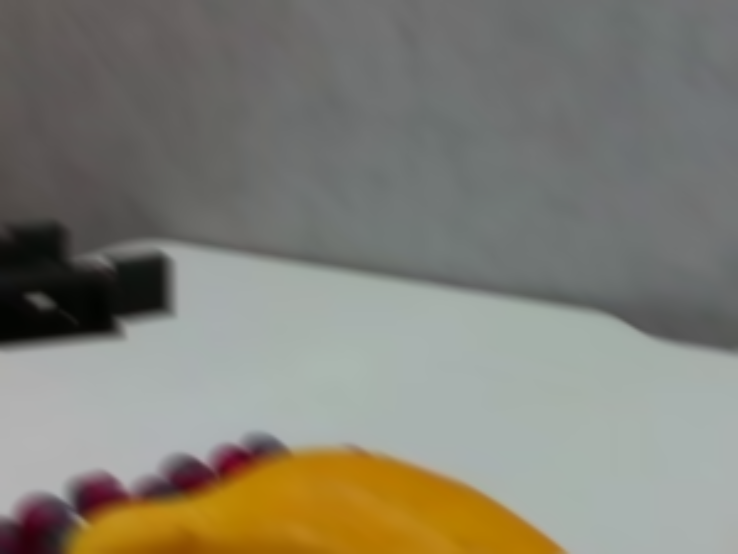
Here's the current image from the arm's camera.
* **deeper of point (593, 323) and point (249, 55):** point (249, 55)
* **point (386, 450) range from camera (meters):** 0.552
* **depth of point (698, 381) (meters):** 0.595
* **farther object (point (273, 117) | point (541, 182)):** point (273, 117)
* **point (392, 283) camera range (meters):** 0.793
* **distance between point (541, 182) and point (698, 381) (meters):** 0.168
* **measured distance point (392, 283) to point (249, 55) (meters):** 0.182
